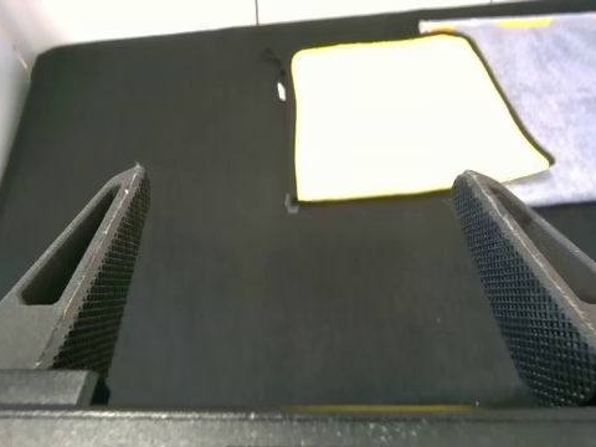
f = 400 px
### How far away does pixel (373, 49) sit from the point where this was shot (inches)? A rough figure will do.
25 inches

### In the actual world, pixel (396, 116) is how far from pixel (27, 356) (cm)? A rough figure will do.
54 centimetres

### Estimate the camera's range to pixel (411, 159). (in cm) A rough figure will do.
51 centimetres

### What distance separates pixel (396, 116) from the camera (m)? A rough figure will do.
0.55 metres

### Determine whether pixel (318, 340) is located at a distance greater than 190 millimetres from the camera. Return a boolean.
true

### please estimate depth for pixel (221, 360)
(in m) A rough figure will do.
0.36 metres

